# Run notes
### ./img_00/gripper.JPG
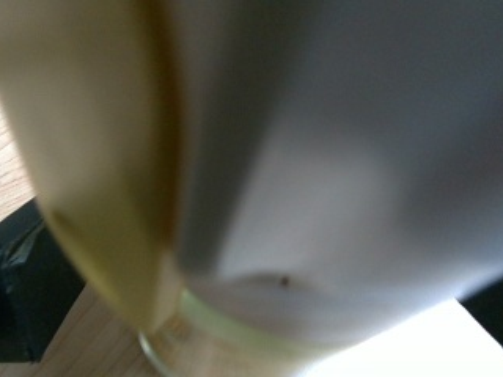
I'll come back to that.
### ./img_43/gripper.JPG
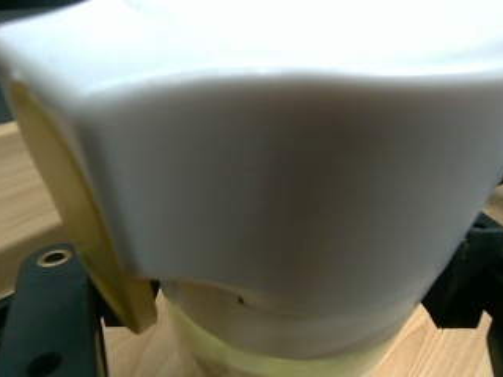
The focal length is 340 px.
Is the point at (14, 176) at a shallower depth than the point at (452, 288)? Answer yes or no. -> No
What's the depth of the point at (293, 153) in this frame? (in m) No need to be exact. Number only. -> 0.05
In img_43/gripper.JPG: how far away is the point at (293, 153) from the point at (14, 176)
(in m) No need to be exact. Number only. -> 0.32
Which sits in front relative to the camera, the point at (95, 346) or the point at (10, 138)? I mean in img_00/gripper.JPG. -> point at (95, 346)
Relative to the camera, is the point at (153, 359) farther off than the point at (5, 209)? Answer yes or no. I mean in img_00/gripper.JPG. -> No
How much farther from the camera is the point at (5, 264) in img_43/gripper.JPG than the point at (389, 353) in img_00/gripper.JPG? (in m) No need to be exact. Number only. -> 0.10
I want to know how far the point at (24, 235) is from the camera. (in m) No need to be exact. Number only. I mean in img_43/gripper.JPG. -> 0.24
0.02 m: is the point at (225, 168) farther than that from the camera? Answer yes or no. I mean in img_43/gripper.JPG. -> Yes
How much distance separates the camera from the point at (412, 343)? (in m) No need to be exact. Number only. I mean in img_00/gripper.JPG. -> 0.12
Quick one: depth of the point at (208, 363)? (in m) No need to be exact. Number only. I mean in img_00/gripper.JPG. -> 0.11
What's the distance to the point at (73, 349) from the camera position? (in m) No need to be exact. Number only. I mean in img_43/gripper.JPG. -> 0.05
